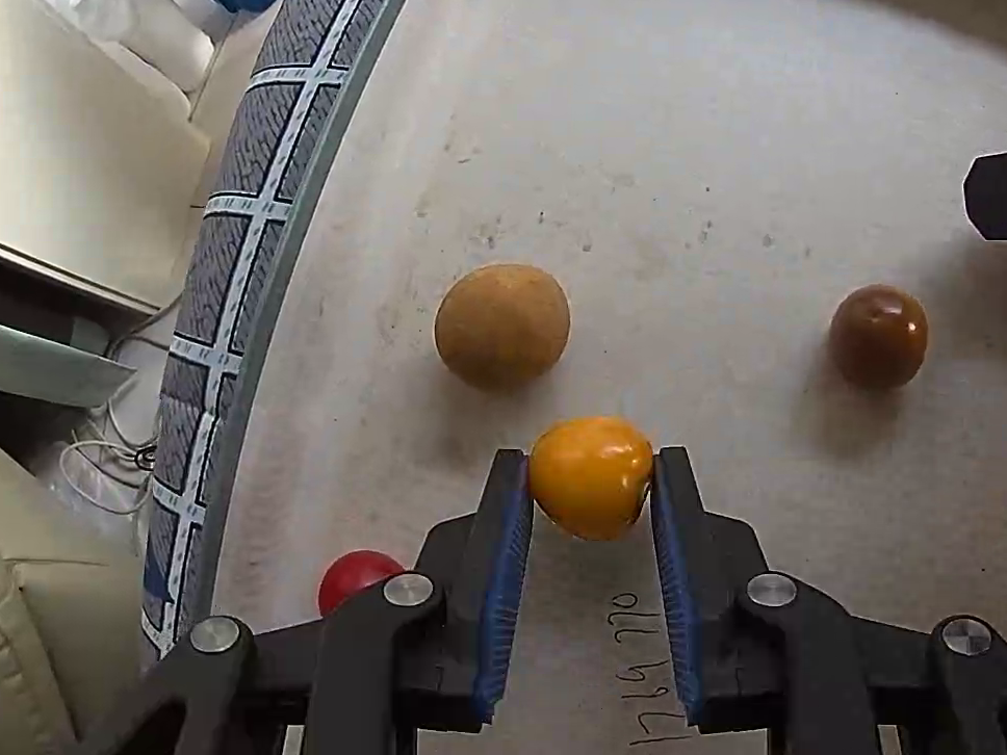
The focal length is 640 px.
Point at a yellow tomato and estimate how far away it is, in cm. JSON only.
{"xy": [588, 467], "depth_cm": 11.2}
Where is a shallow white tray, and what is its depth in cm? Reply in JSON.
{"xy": [703, 73], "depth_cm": 16.2}
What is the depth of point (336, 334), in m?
0.147
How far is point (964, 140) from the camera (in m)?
0.153
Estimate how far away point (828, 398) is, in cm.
14.0
